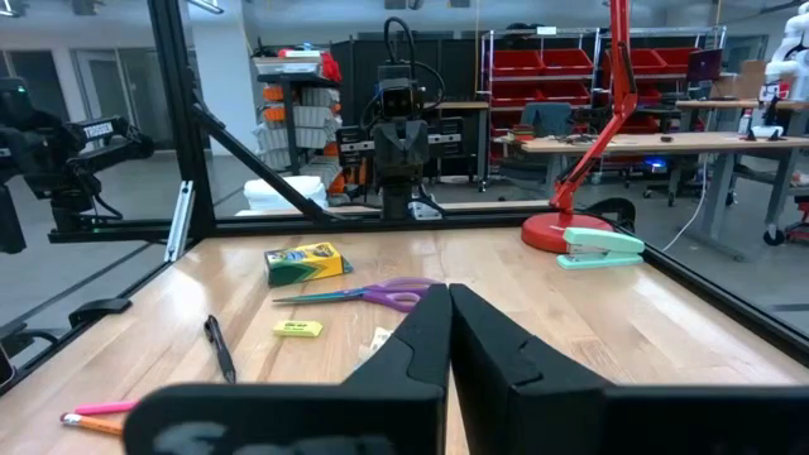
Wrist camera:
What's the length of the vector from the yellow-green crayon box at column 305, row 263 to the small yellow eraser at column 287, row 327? 0.130 m.
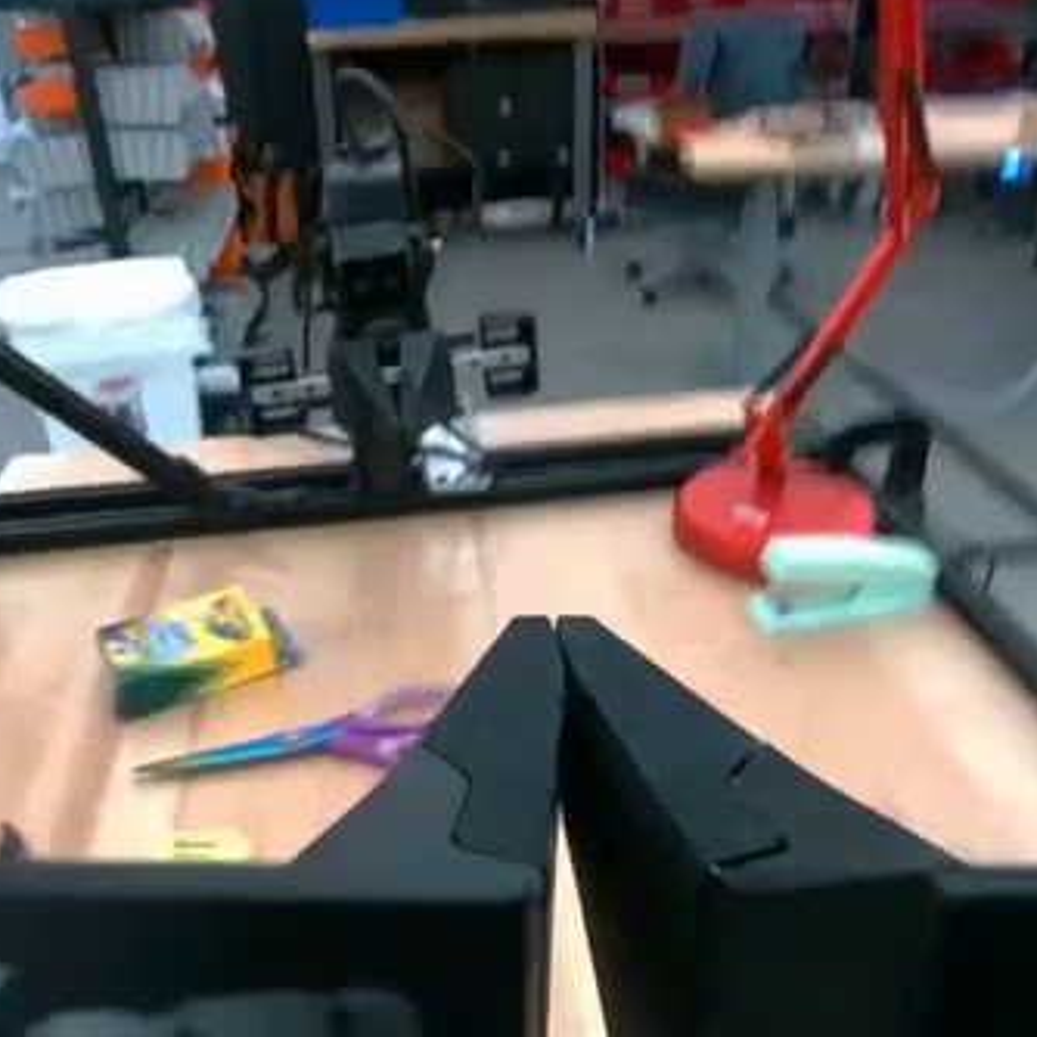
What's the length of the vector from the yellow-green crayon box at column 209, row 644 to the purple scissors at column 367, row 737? 0.126 m.
